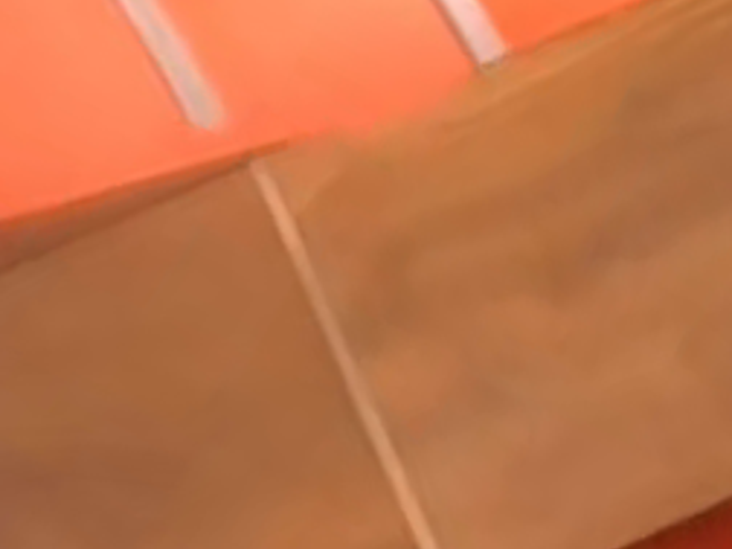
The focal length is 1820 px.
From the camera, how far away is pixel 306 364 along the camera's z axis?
1.787ft

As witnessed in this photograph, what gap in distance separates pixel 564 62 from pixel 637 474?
142 millimetres

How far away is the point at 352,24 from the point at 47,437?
8.38 inches

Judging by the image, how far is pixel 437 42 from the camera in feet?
2.169

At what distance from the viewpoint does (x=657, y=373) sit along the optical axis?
1.693 ft

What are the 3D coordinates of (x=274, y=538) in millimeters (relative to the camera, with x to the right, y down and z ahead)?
(-26, 75, 528)

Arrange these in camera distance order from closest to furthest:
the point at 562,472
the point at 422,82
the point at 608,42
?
the point at 562,472 < the point at 608,42 < the point at 422,82

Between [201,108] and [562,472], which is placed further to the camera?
[201,108]

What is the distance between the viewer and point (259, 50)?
0.676 m

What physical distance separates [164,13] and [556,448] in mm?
266

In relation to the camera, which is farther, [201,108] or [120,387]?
[201,108]

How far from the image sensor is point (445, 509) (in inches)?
19.97

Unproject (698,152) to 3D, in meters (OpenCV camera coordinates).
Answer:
(0.101, -0.037, 0.546)

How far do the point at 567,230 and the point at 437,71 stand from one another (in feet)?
0.444

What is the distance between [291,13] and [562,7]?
101 millimetres

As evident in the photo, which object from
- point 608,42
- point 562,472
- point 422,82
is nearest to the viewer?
point 562,472

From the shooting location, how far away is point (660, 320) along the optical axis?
524 mm

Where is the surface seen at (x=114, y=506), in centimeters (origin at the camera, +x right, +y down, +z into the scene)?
(-7.1, 6.6, 53.1)

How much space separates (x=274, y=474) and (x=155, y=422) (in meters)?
0.038

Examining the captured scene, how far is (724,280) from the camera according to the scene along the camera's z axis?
527 mm

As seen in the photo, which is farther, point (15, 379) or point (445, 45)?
point (445, 45)

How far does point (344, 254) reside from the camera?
0.547 meters

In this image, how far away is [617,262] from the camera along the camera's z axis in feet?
1.754
